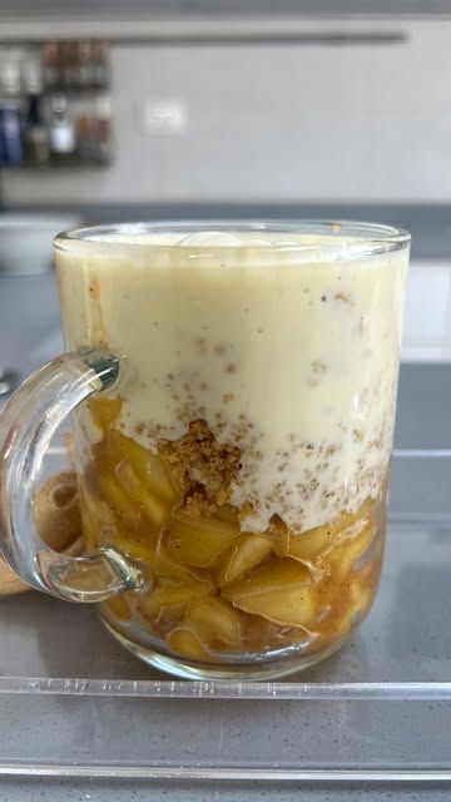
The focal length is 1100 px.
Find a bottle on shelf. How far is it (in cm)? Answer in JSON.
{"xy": [35, 117], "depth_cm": 261.2}
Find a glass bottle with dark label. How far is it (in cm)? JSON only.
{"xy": [62, 132], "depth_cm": 258.5}
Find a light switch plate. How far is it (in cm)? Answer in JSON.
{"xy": [163, 117], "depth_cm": 261.8}
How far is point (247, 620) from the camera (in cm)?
97.3
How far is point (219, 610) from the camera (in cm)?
97.0
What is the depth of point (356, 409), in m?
0.96
